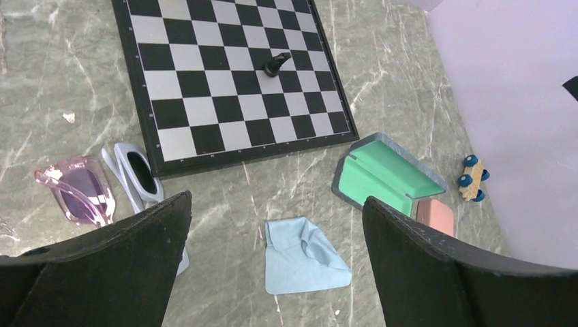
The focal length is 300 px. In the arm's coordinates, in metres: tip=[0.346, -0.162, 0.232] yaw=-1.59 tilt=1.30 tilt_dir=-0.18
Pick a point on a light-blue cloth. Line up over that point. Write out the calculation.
Light-blue cloth: pixel (306, 267)
Where the gripper would land: (182, 240)
Offset right in the image ≈ 0.164 m
Offset up in the image ≈ -0.024 m
Image right, in the arm's axes = (cos(yaw), sin(yaw)) = (cos(-1.59), sin(-1.59)) = (-0.019, -1.000)
Image up, in the arm's axes = (-sin(yaw), cos(yaw)) = (1.000, -0.019)
Move = offset right × image right + offset up × image up = 0.164 × (-0.019, -1.000) + (-0.024) × (1.000, -0.019) = (-0.027, -0.164) m
New position = tip + move = (0.346, -0.162) + (-0.027, -0.164) = (0.319, -0.326) m
Distance to move = √((-0.027)² + (-0.164)²) = 0.166 m
Lined up to begin with (within 0.02 m)? 0.166 ≥ 0.02, so no
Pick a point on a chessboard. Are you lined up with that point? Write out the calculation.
Chessboard: pixel (225, 115)
Where the gripper would land: (182, 240)
Offset right in the image ≈ 0.025 m
Offset up in the image ≈ 0.153 m
Image right, in the arm's axes = (cos(yaw), sin(yaw)) = (cos(-1.59), sin(-1.59)) = (-0.019, -1.000)
Image up, in the arm's axes = (-sin(yaw), cos(yaw)) = (1.000, -0.019)
Move = offset right × image right + offset up × image up = 0.025 × (-0.019, -1.000) + 0.153 × (1.000, -0.019) = (0.153, -0.028) m
New position = tip + move = (0.346, -0.162) + (0.153, -0.028) = (0.499, -0.190) m
Distance to move = √(0.153² + (-0.028)²) = 0.156 m
Lined up (within 0.02 m)? 0.156 ≥ 0.02, so no
